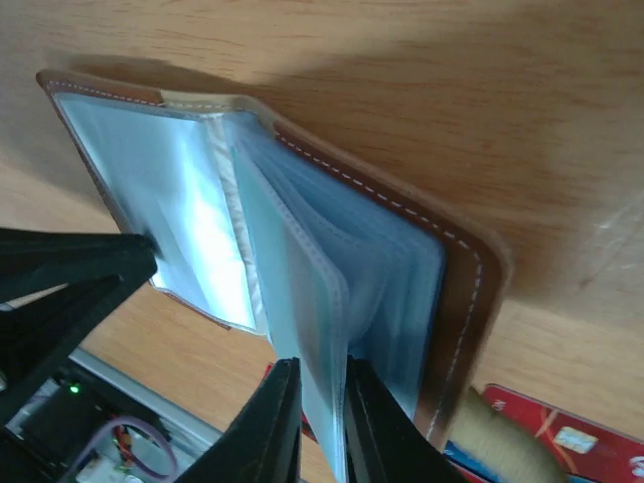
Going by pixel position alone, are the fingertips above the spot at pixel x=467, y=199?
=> No
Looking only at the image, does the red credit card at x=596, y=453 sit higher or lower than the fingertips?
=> Lower
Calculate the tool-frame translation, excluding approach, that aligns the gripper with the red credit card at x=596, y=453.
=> Right by 8.2 centimetres, down by 3.7 centimetres
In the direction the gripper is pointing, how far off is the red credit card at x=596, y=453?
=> Approx. 0.7 centimetres
